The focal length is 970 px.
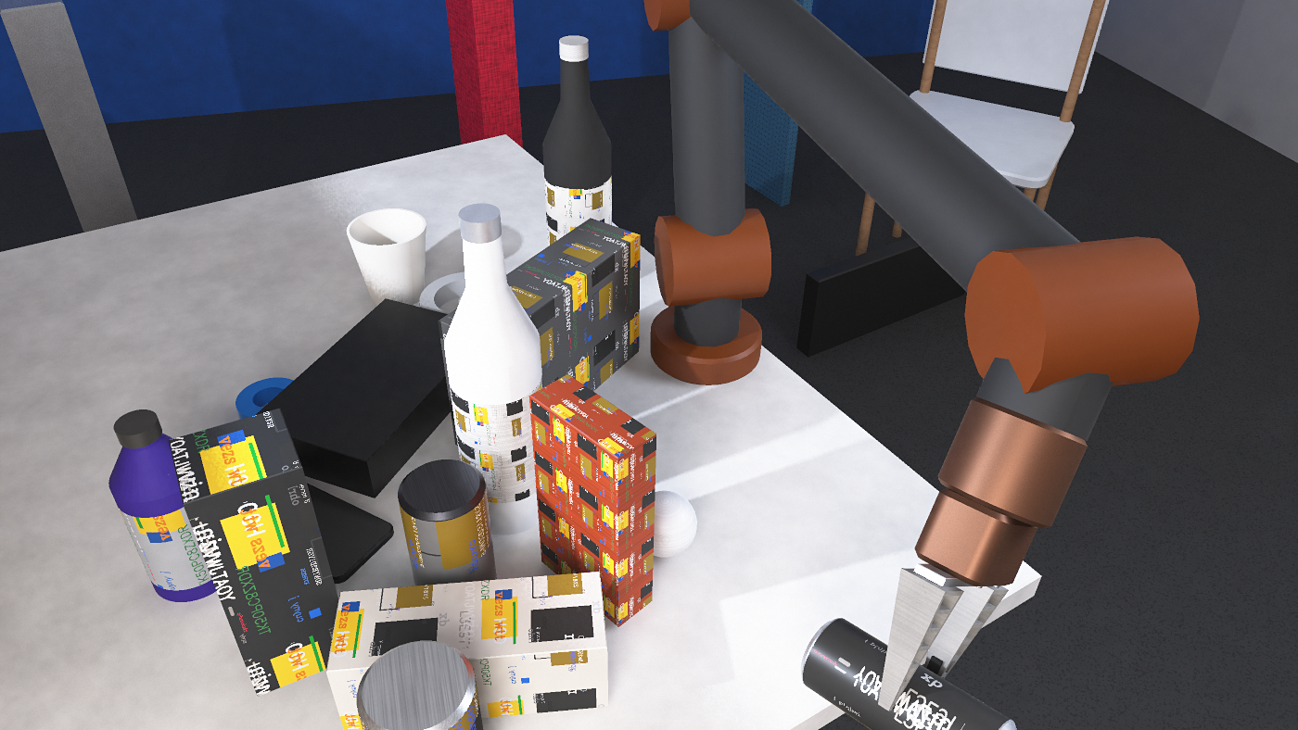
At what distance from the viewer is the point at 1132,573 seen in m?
1.937

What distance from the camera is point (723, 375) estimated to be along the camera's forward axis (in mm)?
1029

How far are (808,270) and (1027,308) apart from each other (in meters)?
2.275

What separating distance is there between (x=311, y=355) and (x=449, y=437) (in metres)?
0.218

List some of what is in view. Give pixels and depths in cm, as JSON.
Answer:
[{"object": "bottle", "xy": [494, 375], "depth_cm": 75.6}]

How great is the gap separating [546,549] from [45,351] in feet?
2.126

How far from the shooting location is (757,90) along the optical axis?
304.5 centimetres

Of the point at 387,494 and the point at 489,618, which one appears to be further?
the point at 387,494

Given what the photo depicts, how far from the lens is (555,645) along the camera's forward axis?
2.250ft

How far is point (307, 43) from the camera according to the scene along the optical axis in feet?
11.768

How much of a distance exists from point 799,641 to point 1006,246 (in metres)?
0.353

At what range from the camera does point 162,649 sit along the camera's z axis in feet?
2.503

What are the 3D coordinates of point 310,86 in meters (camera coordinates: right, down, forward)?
(-1.281, -1.053, 3.682)

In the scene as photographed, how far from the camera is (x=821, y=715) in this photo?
29.03 inches

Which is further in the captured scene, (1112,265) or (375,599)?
(375,599)

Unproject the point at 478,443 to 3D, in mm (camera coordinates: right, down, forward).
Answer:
(-140, 64, 801)

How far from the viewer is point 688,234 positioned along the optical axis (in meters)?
0.963

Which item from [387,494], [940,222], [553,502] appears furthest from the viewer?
[387,494]
